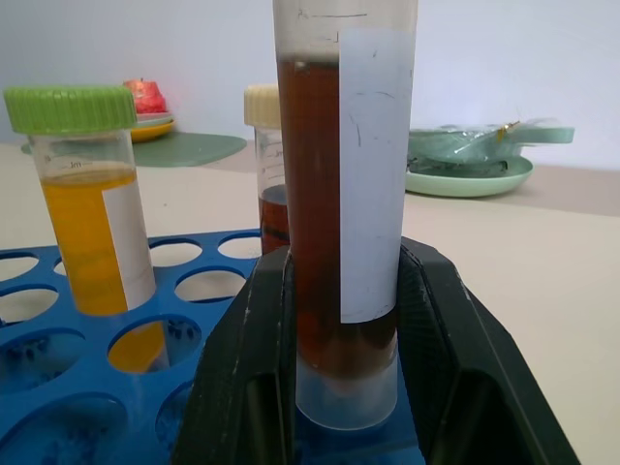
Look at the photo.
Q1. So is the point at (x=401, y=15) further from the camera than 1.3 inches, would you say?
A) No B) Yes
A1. B

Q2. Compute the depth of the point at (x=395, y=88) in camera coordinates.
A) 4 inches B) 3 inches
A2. B

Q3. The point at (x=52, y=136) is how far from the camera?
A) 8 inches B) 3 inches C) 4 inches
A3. C

